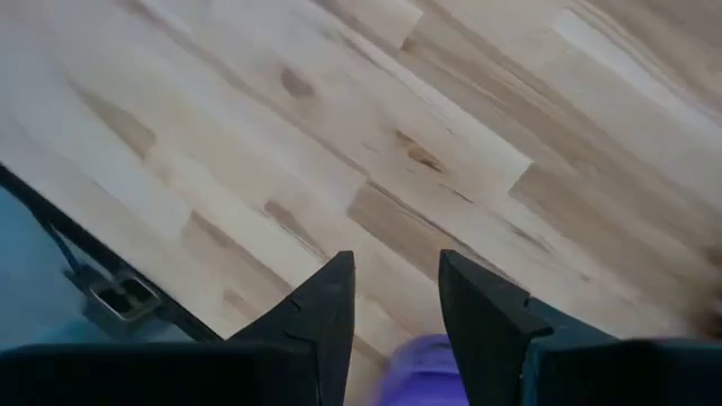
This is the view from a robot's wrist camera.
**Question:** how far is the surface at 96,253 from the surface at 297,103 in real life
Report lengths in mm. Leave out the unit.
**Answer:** 270

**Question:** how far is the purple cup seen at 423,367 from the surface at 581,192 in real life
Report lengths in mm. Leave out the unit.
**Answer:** 188

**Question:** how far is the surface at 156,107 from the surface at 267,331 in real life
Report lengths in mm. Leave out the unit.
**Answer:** 361

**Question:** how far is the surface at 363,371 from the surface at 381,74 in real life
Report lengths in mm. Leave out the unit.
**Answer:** 276

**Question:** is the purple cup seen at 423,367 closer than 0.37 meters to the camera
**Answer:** yep

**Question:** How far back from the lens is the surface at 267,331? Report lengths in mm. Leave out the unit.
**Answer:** 61

